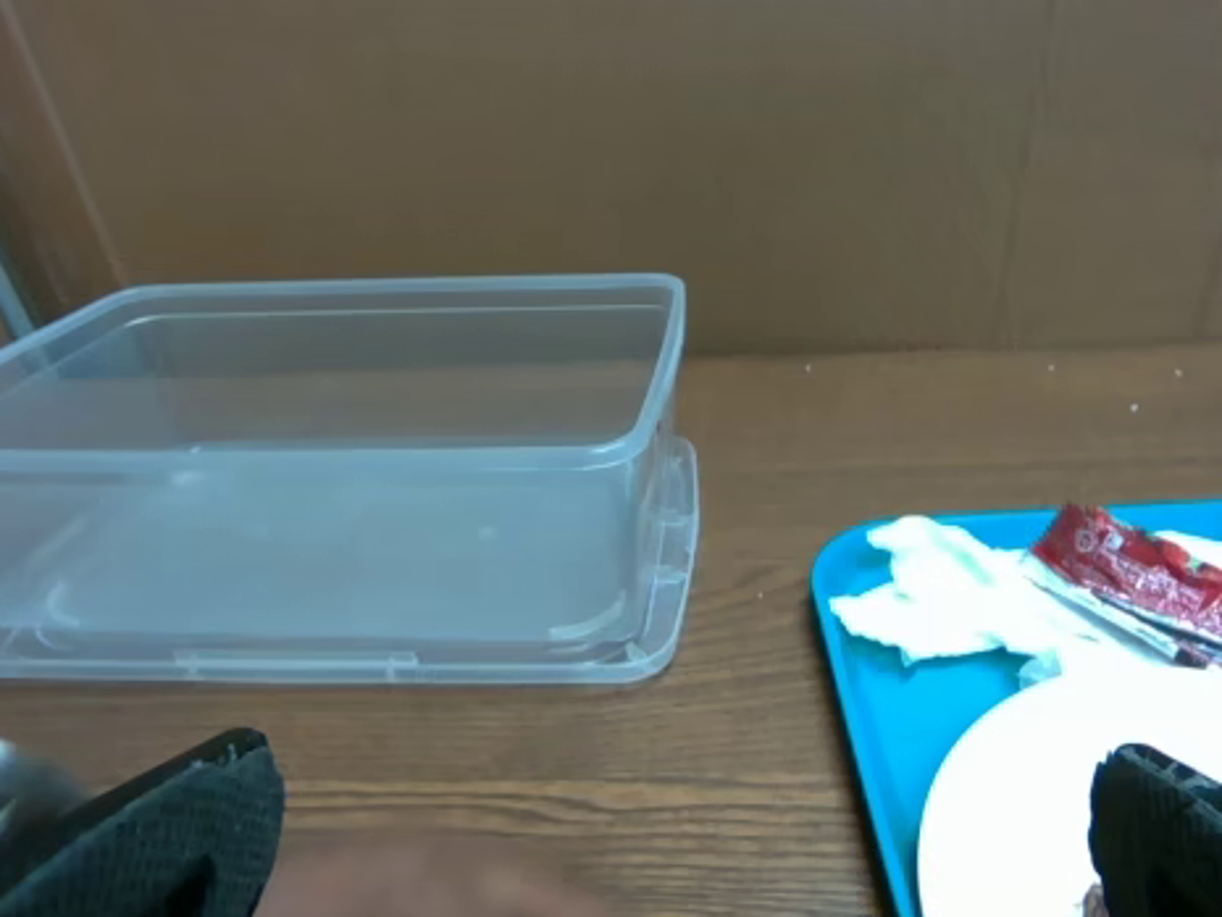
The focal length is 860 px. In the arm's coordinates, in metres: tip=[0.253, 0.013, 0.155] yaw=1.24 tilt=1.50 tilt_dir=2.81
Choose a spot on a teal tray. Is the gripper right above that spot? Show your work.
Teal tray: pixel (913, 708)
Spot straight below the gripper: below the picture
Gap right in the picture ≈ 0.076 m
Gap up in the picture ≈ 0.164 m
Picture right, in the arm's axes = (cos(yaw), sin(yaw)) = (cos(1.24), sin(1.24)) = (0.325, 0.946)
Picture up, in the arm's axes = (-sin(yaw), cos(yaw)) = (-0.946, 0.325)
Move = gap right * picture right + gap up * picture up = 0.076 * (0.325, 0.946) + 0.164 * (-0.946, 0.325) = (-0.130, 0.125) m
New position = tip + move = (0.253, 0.013) + (-0.130, 0.125) = (0.123, 0.138) m
Length of the move = sqrt((-0.130)^2 + 0.125^2) = 0.180 m
Lined up (within 0.02 m)? 0.180 >= 0.02, so no
